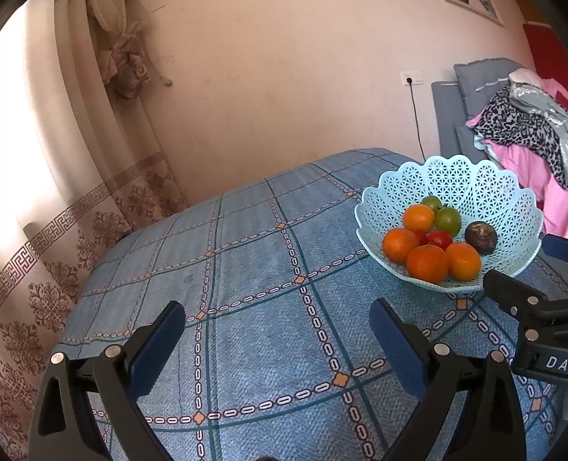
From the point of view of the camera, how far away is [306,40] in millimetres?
909

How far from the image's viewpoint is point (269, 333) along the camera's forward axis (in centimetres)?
20.9

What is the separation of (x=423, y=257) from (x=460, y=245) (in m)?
0.05

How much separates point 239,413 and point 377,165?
0.47 m

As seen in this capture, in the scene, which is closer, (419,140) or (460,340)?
(460,340)

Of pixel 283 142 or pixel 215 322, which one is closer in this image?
pixel 215 322

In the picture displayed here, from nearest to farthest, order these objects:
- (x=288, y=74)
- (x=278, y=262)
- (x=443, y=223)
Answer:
(x=443, y=223) < (x=278, y=262) < (x=288, y=74)

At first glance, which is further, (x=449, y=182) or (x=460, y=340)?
(x=449, y=182)

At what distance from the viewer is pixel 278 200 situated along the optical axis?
0.45 meters

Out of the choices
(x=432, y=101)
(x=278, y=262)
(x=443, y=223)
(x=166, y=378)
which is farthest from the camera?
(x=432, y=101)

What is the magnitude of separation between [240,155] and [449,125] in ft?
4.41

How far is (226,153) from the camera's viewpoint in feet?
3.77

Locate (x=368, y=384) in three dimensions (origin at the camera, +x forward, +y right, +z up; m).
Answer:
(0.139, 0.066, -0.117)

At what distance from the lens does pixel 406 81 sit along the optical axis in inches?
41.55

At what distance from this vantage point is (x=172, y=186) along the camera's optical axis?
1132 mm

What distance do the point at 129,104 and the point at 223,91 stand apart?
49.5 centimetres

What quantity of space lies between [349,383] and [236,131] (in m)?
1.19

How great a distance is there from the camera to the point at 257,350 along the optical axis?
0.20 m

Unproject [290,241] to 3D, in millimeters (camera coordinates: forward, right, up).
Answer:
(329, 10, -16)

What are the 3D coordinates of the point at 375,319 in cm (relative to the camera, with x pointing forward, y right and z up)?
(10.2, 4.6, -4.4)

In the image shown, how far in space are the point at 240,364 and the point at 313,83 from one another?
4.121ft

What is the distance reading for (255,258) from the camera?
0.32 m

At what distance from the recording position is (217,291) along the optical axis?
282mm
